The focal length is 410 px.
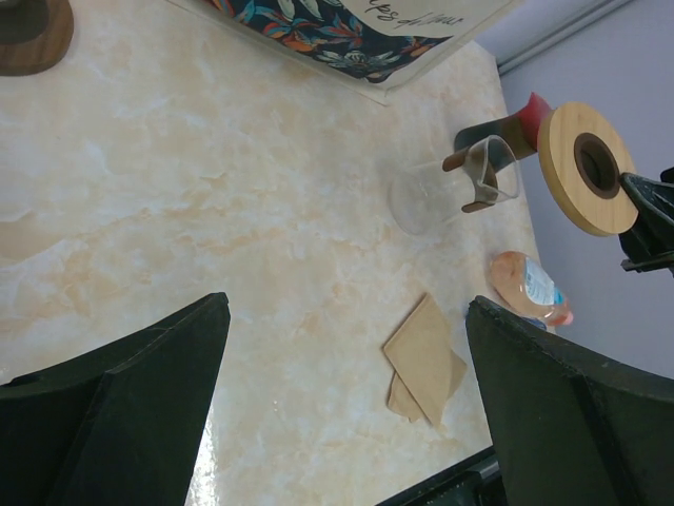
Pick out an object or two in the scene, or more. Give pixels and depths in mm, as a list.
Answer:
- filter [424,358]: 478 mm
- bottle [523,287]: 600 mm

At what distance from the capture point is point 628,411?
0.06m

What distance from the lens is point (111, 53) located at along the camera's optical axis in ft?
1.05

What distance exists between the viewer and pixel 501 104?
82.4 cm

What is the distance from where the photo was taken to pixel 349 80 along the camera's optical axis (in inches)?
19.80

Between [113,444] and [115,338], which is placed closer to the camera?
[113,444]

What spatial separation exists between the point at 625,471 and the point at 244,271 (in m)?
0.32

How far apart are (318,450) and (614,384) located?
0.33 m

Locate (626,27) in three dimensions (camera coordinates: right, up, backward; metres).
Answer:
(0.513, 0.408, -0.736)

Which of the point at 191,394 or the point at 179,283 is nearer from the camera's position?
the point at 191,394

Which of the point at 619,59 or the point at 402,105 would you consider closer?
the point at 402,105

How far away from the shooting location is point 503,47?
2.786 feet

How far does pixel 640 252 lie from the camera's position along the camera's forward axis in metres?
0.38

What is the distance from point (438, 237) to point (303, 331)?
0.26 meters

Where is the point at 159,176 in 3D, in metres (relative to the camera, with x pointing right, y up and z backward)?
(-0.144, 0.061, -0.323)

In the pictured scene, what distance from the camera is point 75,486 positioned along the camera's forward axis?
7.1 cm

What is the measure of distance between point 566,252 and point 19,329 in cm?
84.0

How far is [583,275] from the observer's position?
0.77 meters
